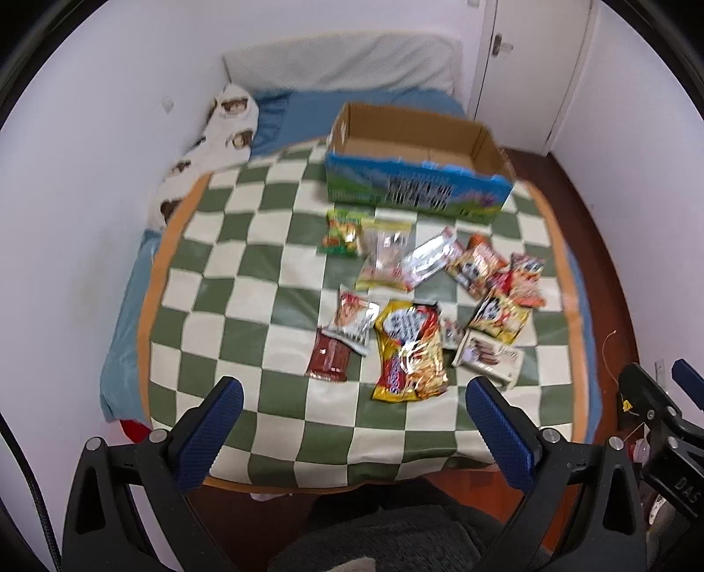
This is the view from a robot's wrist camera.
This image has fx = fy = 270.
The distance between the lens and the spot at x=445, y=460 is 13.4 inches.
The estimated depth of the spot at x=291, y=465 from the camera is 13.6 inches.
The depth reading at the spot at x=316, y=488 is 14.0 inches.
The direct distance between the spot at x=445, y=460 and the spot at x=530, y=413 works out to 6.4 inches.
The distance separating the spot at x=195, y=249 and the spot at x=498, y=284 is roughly 21.8 inches.
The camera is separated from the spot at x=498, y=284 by 16.6 inches.
